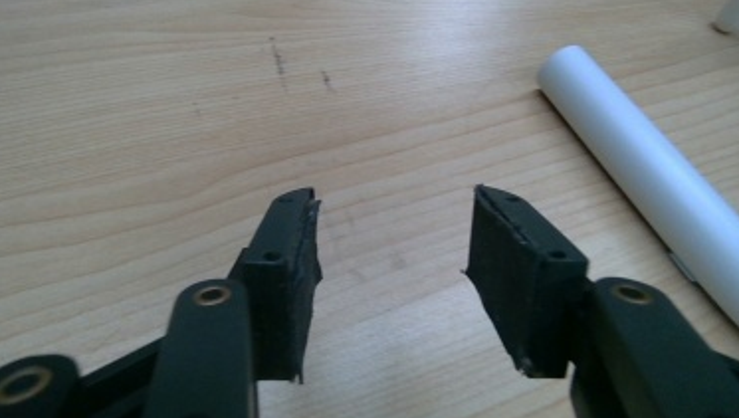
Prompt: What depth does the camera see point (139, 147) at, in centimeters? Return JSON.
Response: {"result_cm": 18.1}

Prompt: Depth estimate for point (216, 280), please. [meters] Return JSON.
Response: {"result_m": 0.072}

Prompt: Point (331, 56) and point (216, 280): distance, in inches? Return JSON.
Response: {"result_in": 6.9}

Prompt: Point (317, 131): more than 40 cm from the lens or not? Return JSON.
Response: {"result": false}

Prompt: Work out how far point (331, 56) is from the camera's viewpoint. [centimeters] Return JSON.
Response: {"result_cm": 22.2}

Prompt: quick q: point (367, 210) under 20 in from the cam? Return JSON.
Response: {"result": true}

